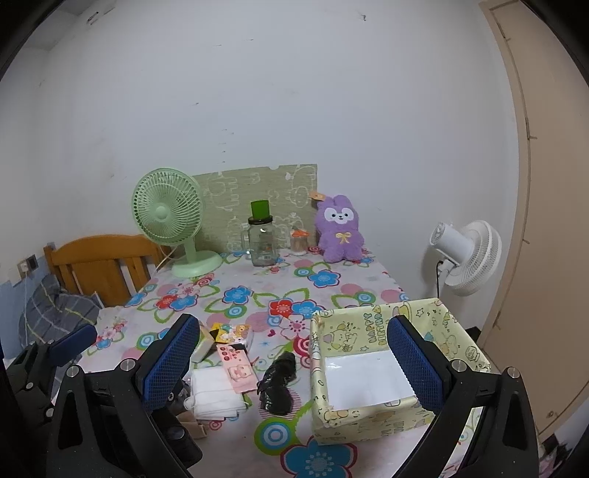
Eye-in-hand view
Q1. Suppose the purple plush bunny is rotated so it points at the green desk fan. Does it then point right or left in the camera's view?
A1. left

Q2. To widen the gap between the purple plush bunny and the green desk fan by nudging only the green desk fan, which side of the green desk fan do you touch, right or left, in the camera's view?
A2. right

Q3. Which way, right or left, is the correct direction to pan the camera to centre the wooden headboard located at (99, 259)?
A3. left

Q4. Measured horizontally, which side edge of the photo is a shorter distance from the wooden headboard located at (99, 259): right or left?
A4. left

